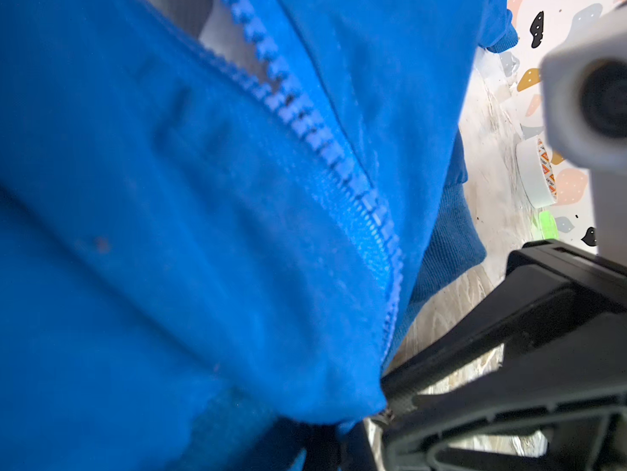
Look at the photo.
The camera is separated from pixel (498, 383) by 8 cm.
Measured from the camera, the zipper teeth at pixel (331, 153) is 6 cm away.
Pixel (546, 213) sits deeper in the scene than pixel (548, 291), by 31 cm.
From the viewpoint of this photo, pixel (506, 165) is 33 cm away.
